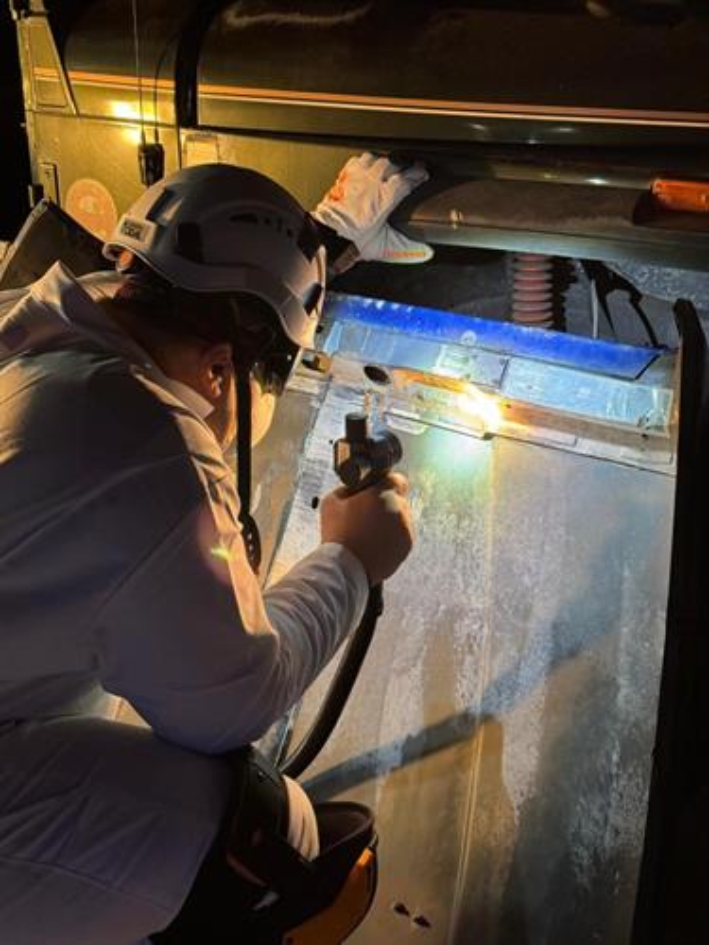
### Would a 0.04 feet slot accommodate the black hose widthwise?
no

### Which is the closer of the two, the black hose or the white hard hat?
the white hard hat

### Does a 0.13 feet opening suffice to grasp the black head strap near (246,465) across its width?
yes

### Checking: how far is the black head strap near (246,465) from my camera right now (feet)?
around 5.5 feet

